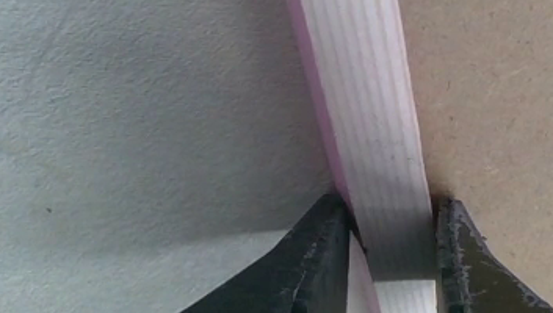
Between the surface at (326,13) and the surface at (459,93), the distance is 3.6 centimeters.
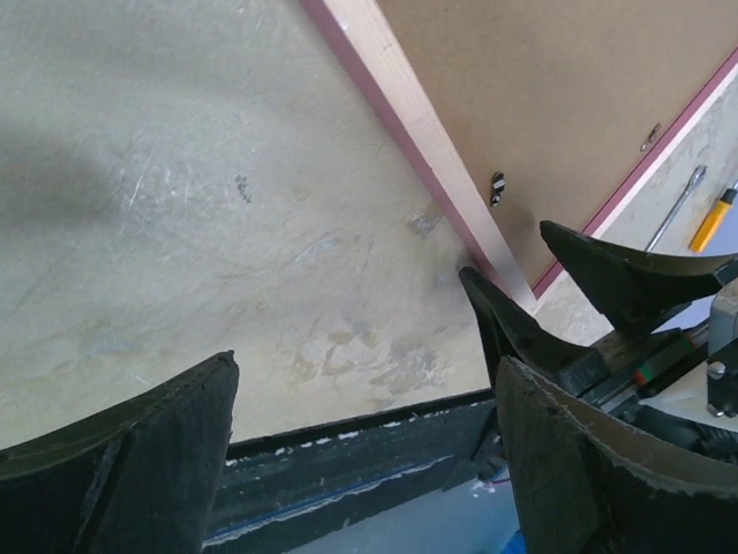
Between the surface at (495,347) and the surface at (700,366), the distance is 10.6 centimeters.
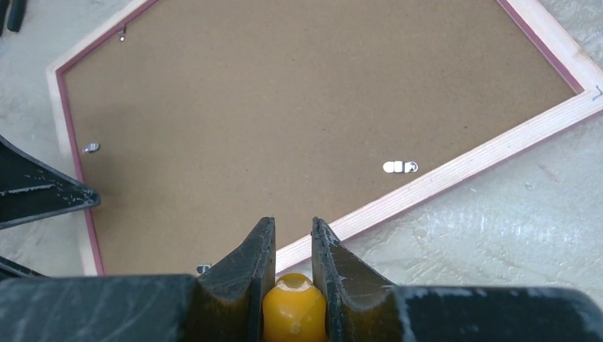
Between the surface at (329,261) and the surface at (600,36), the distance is 27.2 centimeters.
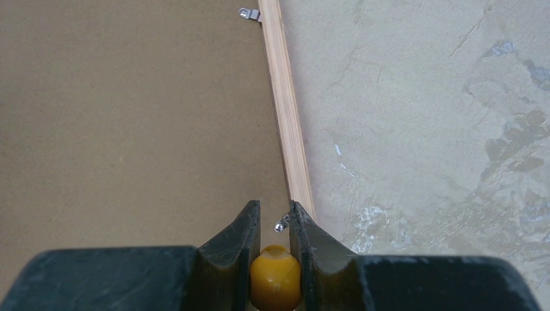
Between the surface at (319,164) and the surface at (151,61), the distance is 15.3 centimeters.
